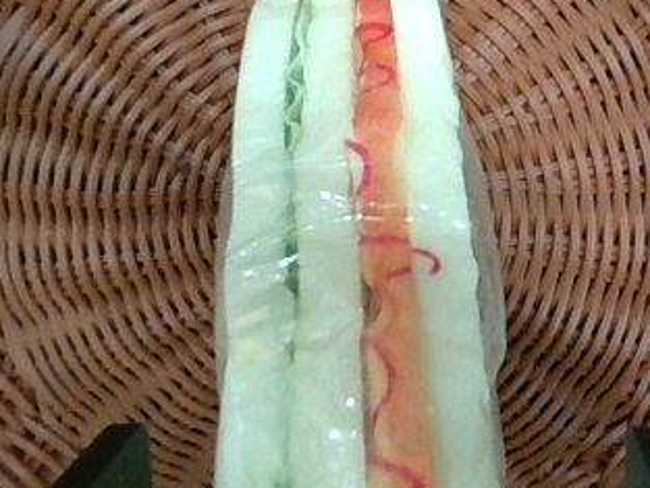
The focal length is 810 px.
As far as I can tell, the basket at column 36, row 88 is 0.243 m from the camera.
Looking through the camera, the sandwich at column 356, row 297 is about 0.151 m away.
The spot at column 497, row 50 and the spot at column 55, row 472 differ in depth, and the closer of them is the spot at column 497, row 50.
Looking through the camera, the spot at column 185, row 472 is about 0.263 m away.
The range from the camera to the spot at column 260, row 61 is 0.186 m.
Given the spot at column 489, row 455 and the spot at column 90, row 165, the farther one from the lens is the spot at column 90, row 165.
